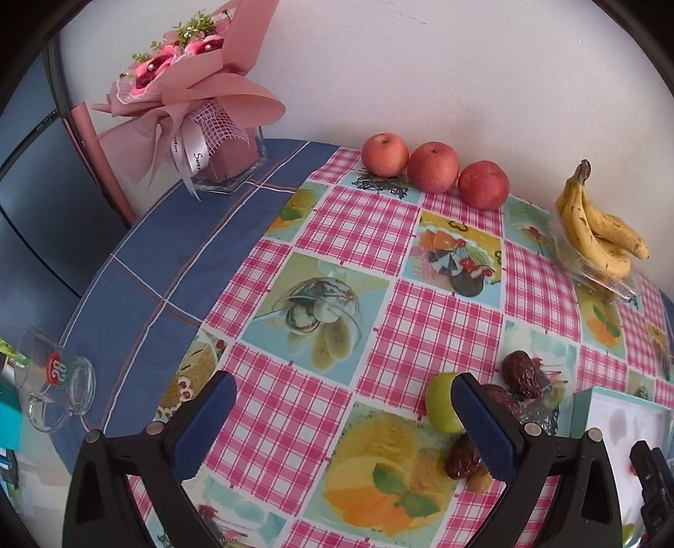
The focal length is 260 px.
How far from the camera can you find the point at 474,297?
0.803 ft

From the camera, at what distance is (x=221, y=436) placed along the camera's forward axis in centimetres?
18.6

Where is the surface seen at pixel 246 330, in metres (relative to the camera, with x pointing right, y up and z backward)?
(-0.092, -0.033, -0.238)

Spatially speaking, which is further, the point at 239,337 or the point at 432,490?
the point at 239,337

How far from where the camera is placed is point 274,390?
0.686 ft

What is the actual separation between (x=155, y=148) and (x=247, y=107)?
166mm

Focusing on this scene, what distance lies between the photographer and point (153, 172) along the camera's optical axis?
24.6 centimetres

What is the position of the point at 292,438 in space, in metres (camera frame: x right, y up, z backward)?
(-0.040, -0.116, -0.188)

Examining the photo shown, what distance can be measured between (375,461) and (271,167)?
430mm

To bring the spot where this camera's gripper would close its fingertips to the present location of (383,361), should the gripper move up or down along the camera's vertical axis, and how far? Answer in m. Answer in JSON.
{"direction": "down", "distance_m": 0.021}

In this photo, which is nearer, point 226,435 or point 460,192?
point 226,435

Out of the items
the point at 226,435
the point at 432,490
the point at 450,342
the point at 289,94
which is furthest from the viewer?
the point at 289,94

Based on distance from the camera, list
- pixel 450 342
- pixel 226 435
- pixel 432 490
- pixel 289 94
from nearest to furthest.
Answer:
1. pixel 432 490
2. pixel 226 435
3. pixel 450 342
4. pixel 289 94

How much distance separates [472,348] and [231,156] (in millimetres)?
404

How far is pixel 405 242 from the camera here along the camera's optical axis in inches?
11.07

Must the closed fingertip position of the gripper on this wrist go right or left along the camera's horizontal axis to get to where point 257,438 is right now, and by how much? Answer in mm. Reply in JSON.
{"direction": "left", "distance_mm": 71}

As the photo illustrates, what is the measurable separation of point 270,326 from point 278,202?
0.602 feet

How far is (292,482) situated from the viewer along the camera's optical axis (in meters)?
0.17

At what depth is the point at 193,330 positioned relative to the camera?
0.24 metres

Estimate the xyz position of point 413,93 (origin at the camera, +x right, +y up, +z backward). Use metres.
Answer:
(0.110, 0.309, -0.292)

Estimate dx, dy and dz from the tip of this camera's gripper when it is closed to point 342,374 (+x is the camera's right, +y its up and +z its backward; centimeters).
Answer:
(0.1, -3.2, -8.5)

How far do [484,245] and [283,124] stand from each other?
0.42m

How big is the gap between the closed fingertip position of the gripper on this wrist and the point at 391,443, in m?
0.11

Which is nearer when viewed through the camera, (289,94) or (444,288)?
(444,288)

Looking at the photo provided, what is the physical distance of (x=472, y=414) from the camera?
3.37 inches

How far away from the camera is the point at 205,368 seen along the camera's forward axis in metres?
0.22

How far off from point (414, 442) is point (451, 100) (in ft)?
1.43
